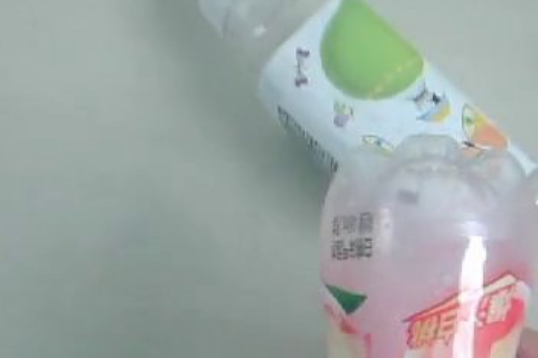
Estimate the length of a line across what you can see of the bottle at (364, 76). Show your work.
True span ≈ 6.2 cm
Opposite edges: (303, 141), (402, 37)
Apparent span = √((402 − 303)² + (141 − 37)²) = 144 px
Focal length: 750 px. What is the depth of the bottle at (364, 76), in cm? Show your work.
Depth = focal length × true span / apparent span = 750 × 6.2 / 144 = 32.3 cm
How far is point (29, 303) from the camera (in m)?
0.386
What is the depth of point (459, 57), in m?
0.379
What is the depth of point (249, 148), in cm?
38.5
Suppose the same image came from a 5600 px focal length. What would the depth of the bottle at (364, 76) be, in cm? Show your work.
Depth = focal length × true span / apparent span = 5600 × 6.2 / 144 = 241.1 cm
